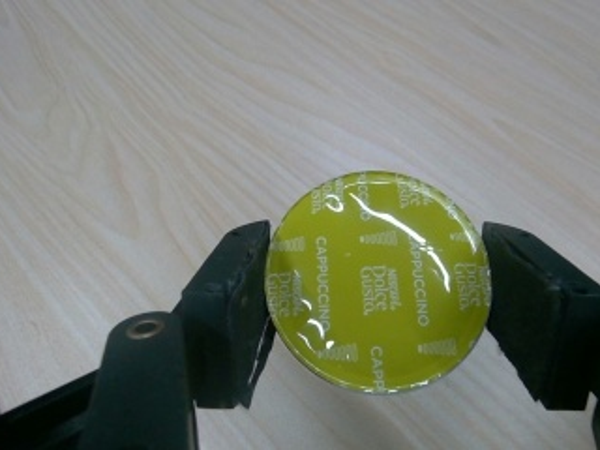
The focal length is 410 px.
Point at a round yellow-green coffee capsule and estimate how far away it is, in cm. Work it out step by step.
Location: (377, 272)
Edges: (267, 283), (488, 283)
Size in the image = 488 − 267 = 221 px
Physical size ≈ 4.3 cm
Distance from the camera = focal length × physical size / size in the image = 410 × 4.3 / 221 = 8.0 cm
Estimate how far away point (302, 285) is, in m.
0.079
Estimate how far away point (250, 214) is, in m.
0.213
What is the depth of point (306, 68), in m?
0.261
